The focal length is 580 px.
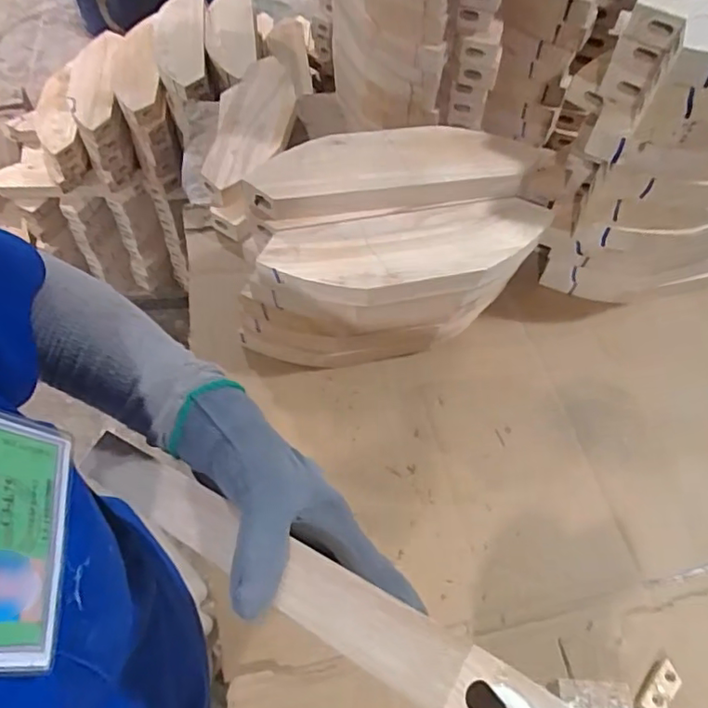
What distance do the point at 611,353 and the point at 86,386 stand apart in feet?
2.030

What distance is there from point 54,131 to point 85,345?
1.137 meters

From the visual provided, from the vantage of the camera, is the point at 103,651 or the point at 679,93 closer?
the point at 103,651

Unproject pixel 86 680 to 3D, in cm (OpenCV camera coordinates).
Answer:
(-11.7, 14.3, 25.5)

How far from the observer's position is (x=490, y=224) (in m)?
0.657

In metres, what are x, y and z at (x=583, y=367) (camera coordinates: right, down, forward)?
(0.289, 0.017, 0.730)

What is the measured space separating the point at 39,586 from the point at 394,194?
0.522 m

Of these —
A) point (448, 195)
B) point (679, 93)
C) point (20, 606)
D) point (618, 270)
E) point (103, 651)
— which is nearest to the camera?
point (20, 606)

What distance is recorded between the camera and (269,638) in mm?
569

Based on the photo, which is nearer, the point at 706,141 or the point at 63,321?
the point at 63,321

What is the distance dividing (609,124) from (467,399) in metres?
0.337

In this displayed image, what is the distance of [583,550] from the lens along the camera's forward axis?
61.4 centimetres

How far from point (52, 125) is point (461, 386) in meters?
1.114

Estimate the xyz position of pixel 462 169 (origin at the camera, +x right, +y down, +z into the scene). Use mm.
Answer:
(122, -209, 658)

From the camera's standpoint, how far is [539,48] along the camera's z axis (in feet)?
2.695

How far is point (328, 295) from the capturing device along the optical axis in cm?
61.4

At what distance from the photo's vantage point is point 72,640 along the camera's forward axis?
0.246 m

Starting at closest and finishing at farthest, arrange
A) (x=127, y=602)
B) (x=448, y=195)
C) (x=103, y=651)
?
(x=103, y=651) < (x=127, y=602) < (x=448, y=195)

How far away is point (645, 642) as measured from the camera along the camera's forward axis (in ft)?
1.856

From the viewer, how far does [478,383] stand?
2.337 feet

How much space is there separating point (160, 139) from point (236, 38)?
0.830 feet

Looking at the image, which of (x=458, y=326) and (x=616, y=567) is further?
(x=458, y=326)

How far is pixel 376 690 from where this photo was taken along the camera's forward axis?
538mm
